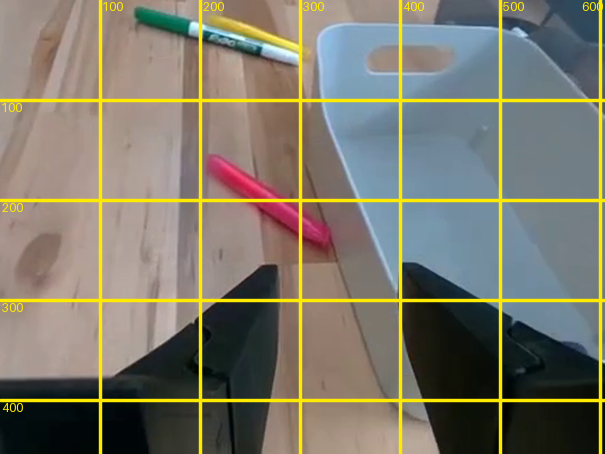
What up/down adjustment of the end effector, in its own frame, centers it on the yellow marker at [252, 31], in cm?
Up by 6.0 centimetres.
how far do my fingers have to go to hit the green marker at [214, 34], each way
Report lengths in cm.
Left by 8.0 centimetres, up by 5.8 centimetres, forward by 27.8 centimetres.
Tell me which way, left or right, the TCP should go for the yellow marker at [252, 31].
Left.
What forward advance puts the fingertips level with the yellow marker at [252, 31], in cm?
About 28.6 centimetres.
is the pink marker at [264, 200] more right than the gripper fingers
No.
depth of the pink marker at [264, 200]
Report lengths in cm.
About 25.3 centimetres.
